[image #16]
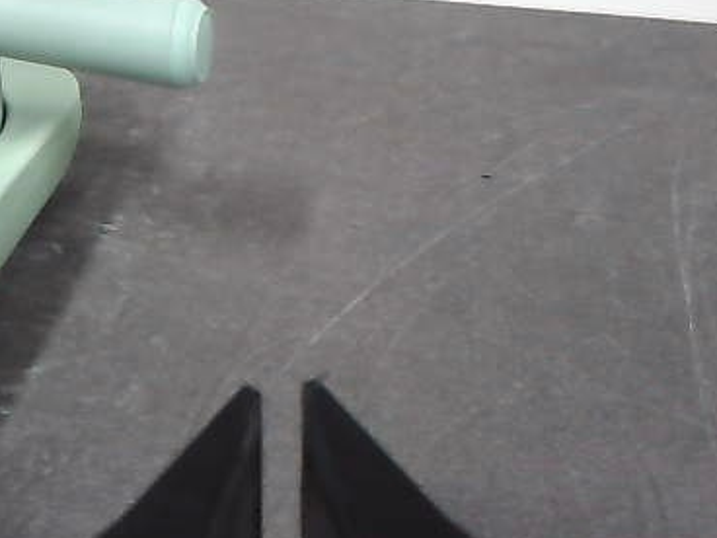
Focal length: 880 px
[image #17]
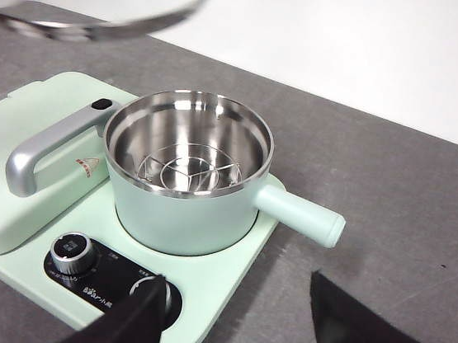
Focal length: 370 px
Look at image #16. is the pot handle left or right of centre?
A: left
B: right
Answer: A
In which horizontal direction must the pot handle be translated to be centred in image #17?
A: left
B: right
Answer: A
